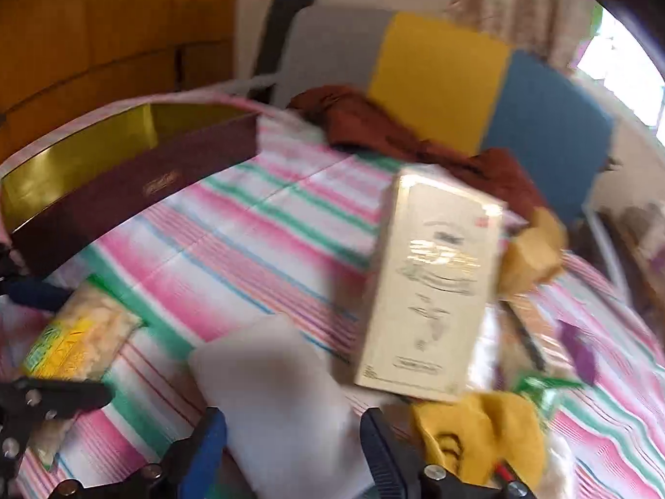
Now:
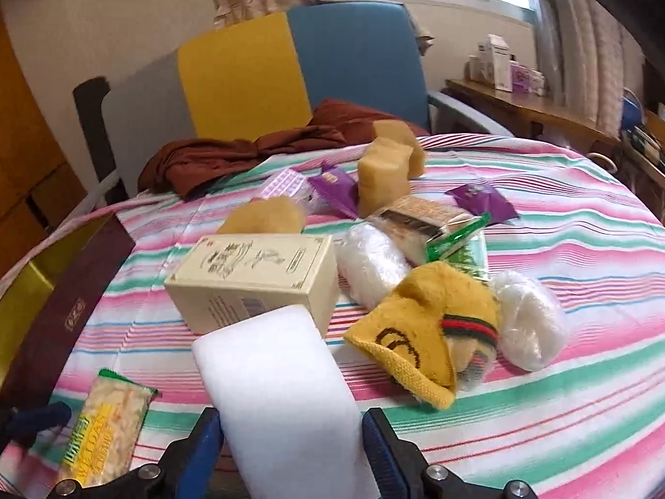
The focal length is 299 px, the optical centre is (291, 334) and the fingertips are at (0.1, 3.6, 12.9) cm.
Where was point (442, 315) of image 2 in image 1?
[503, 456]
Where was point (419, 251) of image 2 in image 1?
[516, 369]
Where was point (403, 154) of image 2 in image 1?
[548, 261]
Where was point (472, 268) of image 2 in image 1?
[541, 415]
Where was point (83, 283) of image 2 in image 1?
[186, 158]
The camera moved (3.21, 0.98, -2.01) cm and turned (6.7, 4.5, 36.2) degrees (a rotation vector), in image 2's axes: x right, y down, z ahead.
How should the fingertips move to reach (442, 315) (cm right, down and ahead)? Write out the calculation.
Same point in image 1: (503, 456)
Lens distortion: too large to triangulate
Depth by eye ≈ 12.1 cm
Right of the camera ≈ 6.7 cm
Down from the camera ≈ -0.8 cm
From the fingertips = (right, down, depth) - fingertips = (6.7, -0.8, 12.1) - (0.1, 3.6, 12.9) = (6.6, -4.4, -0.8) cm
Would closing now pinch that exact spot? no
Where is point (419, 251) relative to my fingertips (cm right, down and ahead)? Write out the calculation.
Same point in image 1: (516, 369)
Lens distortion: too large to triangulate
Depth by eye ≈ 16.3 cm
Right of the camera ≈ 7.7 cm
Down from the camera ≈ -4.9 cm
From the fingertips = (right, down, depth) - fingertips = (7.7, -4.9, 16.3) - (0.1, 3.6, 12.9) = (7.6, -8.5, 3.4) cm
Would closing now pinch that exact spot? no
